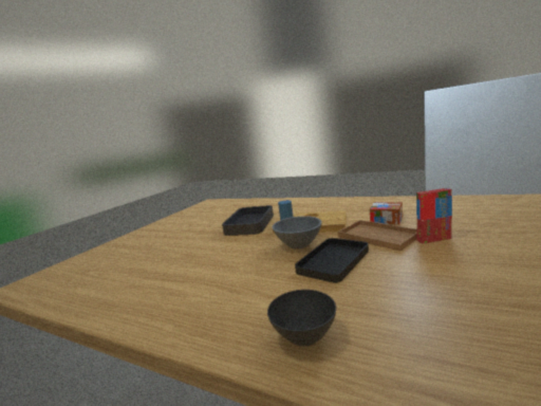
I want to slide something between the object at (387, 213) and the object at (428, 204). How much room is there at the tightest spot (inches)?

3.7

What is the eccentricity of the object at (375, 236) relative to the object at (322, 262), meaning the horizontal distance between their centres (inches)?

5.5

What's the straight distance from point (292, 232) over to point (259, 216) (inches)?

8.4

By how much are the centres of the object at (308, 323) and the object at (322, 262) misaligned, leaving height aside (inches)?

7.8

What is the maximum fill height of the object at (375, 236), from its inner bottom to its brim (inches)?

0.4

